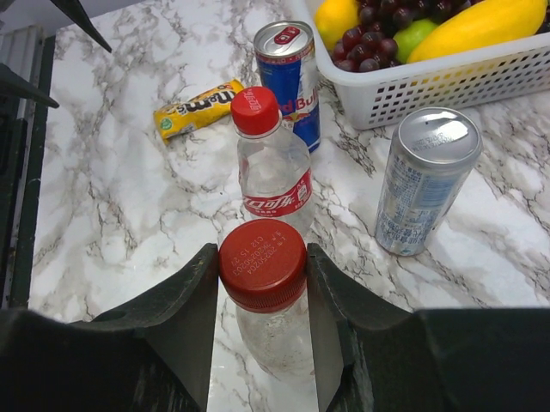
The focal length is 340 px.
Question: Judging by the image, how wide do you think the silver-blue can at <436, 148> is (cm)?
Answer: Just about 5.1cm.

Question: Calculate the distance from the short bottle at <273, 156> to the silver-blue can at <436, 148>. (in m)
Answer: Around 0.102m, point to point.

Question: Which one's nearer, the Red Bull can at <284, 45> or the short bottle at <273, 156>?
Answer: The short bottle, I think.

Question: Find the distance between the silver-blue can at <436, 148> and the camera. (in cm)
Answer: That's 19.8cm.

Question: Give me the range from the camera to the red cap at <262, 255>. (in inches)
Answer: It's about 5.5in away.

